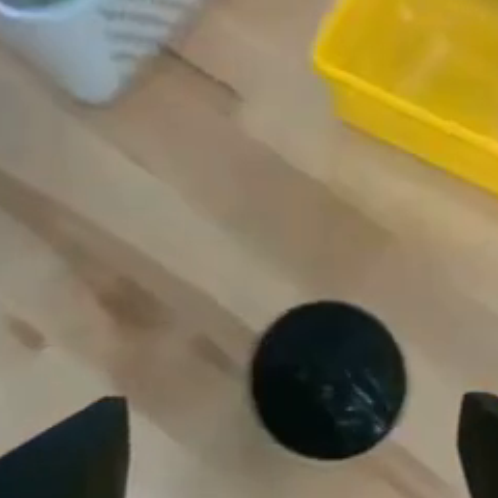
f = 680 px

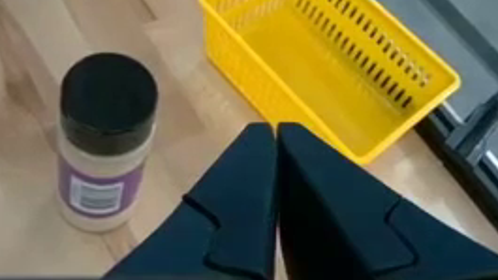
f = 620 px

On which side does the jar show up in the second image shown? left
